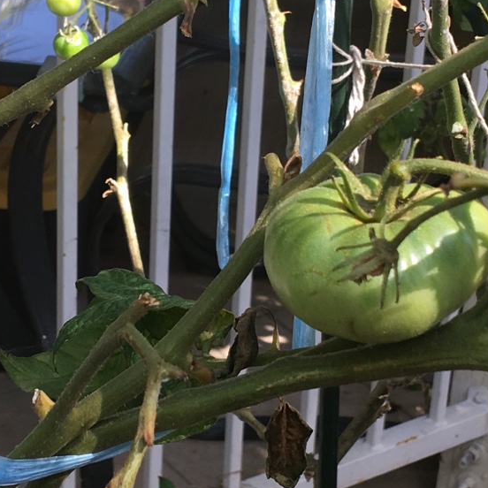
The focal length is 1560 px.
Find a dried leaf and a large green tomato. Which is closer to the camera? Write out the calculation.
Dried leaf: at (286, 446), depth ≈ 71.0 cm
Large green tomato: at (358, 305), depth ≈ 61.0 cm
Depths: 61.0 < 71.0
Closer: large green tomato
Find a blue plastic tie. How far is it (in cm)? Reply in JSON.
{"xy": [234, 70], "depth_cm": 96.7}
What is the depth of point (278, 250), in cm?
62.8
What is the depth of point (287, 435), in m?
0.708
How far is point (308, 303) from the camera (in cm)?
61.7
